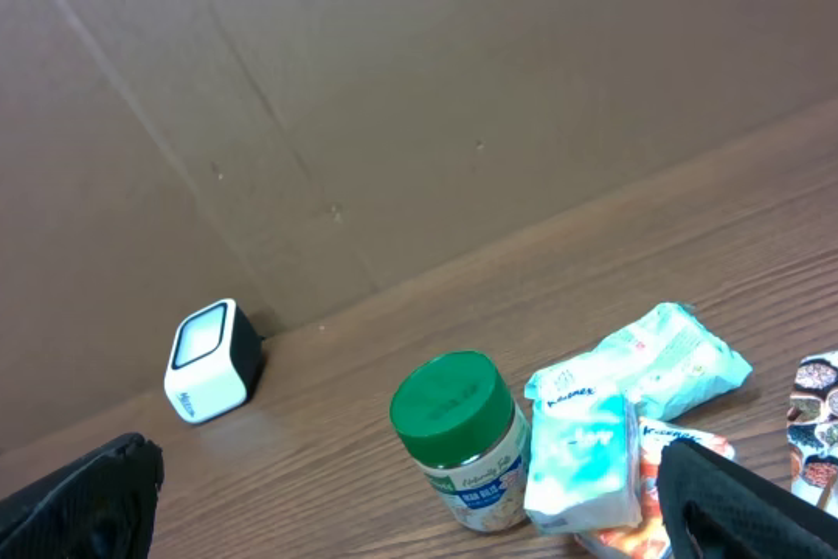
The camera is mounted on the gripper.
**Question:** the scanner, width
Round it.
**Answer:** about 13 centimetres

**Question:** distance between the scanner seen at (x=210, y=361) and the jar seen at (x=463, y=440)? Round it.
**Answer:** about 40 centimetres

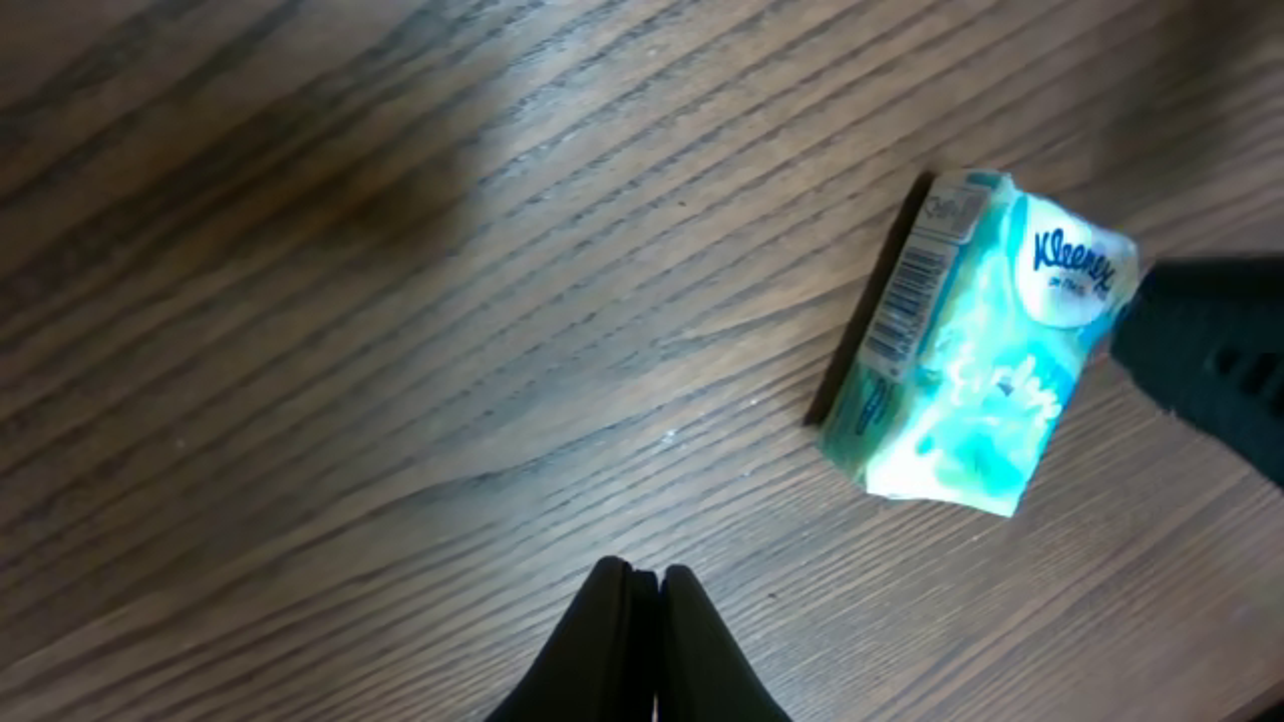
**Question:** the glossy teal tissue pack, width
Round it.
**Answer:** about 6 centimetres

